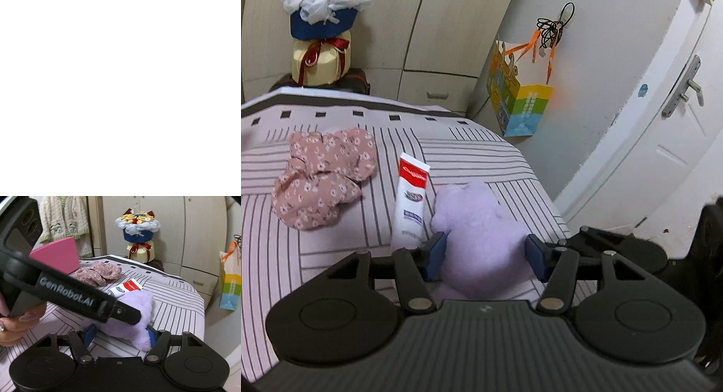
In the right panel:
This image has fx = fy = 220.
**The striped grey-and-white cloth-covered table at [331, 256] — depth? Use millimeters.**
Roughly 127 millimeters from the viewpoint.

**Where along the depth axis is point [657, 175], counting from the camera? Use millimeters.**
I'd estimate 720 millimeters.

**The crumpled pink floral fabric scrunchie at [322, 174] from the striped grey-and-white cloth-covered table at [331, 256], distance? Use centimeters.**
Roughly 5.8 centimeters in a straight line.

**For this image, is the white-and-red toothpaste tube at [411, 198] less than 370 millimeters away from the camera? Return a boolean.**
true

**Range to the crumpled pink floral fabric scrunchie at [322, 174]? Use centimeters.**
It's 12.3 centimeters away.

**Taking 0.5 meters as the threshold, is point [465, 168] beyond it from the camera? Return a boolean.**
false

